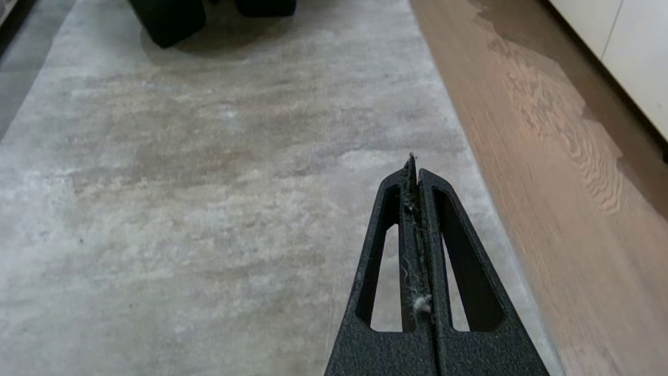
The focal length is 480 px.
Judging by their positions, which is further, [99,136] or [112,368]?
[99,136]

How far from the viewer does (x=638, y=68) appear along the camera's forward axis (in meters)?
1.237

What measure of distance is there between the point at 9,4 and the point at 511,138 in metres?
1.890

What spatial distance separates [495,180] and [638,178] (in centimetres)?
39.1

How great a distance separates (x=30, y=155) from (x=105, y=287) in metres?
0.598

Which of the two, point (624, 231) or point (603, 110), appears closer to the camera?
point (624, 231)

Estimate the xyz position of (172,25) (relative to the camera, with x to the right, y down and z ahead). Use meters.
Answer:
(-0.587, -0.590, 1.805)

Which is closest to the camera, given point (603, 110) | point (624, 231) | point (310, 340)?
point (310, 340)

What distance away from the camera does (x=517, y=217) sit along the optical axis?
3.848 ft

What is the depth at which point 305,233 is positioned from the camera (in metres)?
1.195

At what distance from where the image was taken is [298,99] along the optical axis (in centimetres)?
156.7

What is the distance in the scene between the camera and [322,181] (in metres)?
1.313

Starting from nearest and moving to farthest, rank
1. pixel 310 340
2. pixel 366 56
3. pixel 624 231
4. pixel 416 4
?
pixel 310 340, pixel 624 231, pixel 366 56, pixel 416 4

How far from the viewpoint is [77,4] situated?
2.134 meters

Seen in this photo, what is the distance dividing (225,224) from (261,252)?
0.446 feet

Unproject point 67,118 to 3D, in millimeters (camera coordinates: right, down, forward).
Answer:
(-852, -221, 1598)

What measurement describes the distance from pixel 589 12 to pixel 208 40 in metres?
1.337

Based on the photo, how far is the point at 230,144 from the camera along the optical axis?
4.748 ft

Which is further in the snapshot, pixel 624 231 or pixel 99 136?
pixel 99 136

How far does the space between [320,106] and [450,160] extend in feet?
1.514

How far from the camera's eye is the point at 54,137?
1.533 m

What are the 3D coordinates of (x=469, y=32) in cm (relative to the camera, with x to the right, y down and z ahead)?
(50.9, -58.6, 177.7)

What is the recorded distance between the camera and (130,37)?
1.915 m
